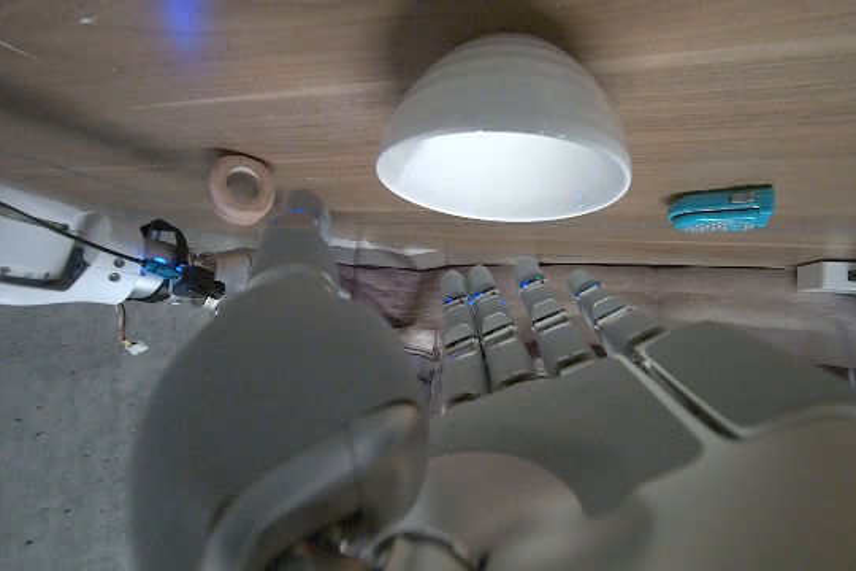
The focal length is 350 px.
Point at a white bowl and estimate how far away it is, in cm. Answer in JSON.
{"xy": [503, 127], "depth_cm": 13.7}
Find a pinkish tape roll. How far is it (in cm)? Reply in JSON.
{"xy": [241, 183], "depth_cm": 38.4}
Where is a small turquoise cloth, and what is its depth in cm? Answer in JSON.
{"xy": [723, 208], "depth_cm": 34.0}
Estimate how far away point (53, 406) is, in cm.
65.9
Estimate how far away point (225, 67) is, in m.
0.226
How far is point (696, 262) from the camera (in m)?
0.709
